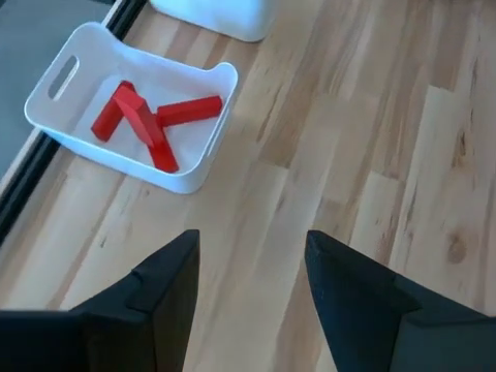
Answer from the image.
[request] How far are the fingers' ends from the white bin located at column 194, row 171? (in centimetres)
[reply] roughly 21 cm
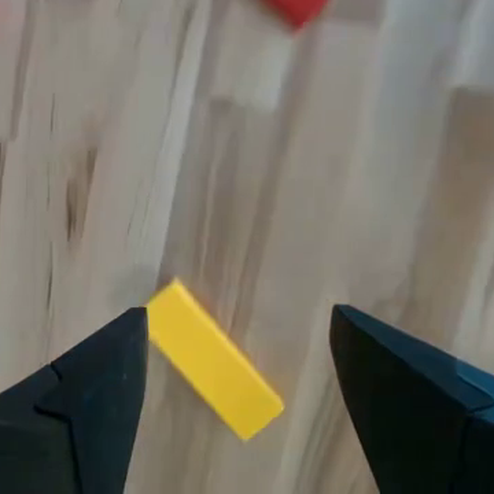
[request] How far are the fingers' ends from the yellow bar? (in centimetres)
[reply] roughly 13 cm
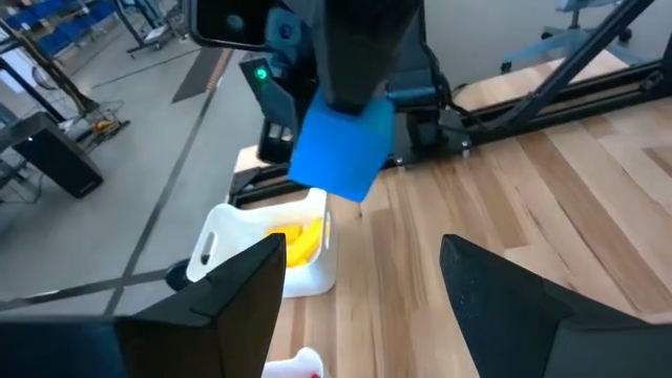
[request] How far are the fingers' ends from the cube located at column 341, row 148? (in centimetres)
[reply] roughly 4 cm
